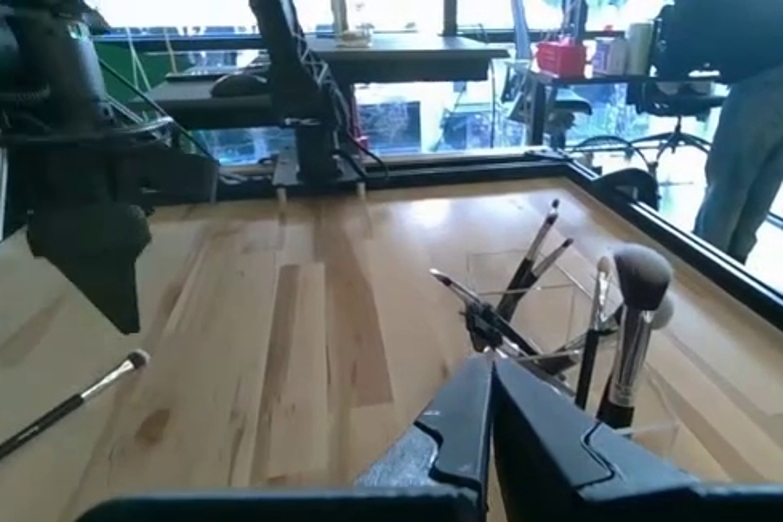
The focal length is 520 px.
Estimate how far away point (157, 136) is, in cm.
33.3
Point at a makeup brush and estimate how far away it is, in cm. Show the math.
Pixel: (641, 266)
Edges: (626, 426), (644, 247)
Size in pixels = sqrt((644 - 626)^2 + (426 - 247)^2) = 180 px
Real size: about 8.2 cm
Distance from the camera = focal length * real size / size in pixels = 520 * 8.2 / 180 = 23.7 cm
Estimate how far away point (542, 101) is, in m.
2.693
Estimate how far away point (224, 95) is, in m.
1.057
